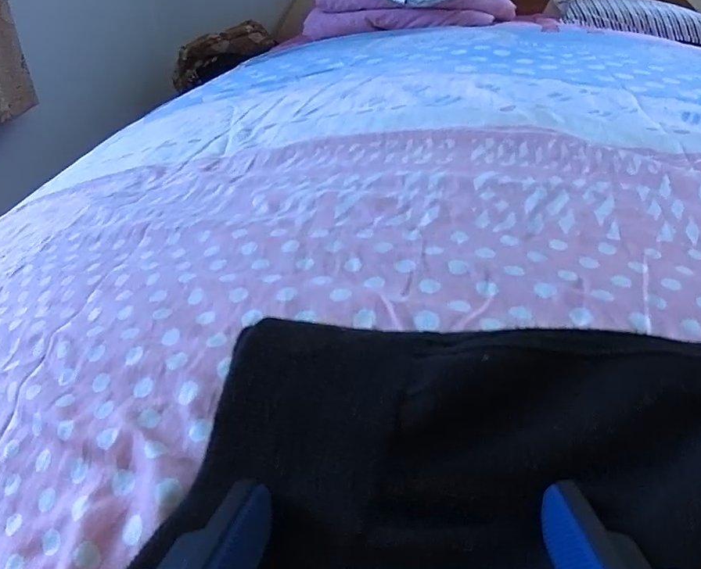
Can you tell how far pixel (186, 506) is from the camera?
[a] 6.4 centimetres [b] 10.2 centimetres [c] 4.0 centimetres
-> [b] 10.2 centimetres
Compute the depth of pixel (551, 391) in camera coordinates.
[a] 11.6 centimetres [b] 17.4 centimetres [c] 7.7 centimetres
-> [a] 11.6 centimetres
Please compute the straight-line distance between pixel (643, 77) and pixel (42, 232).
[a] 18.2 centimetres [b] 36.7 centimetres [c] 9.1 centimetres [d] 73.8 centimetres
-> [d] 73.8 centimetres
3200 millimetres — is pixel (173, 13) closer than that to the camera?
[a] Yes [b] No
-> [a] Yes
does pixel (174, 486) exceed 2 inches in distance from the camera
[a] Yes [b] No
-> [a] Yes
